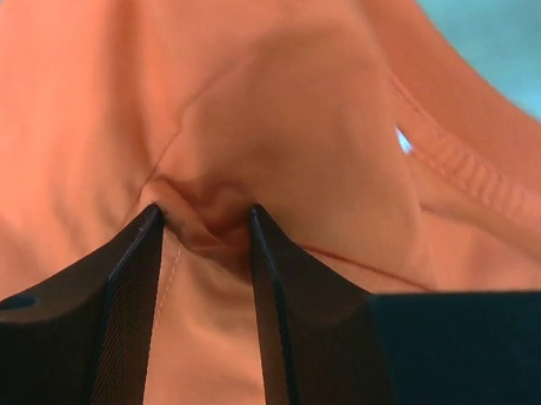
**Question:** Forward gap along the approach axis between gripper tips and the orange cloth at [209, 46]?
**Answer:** 29 millimetres

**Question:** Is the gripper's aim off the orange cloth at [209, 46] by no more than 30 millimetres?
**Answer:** No

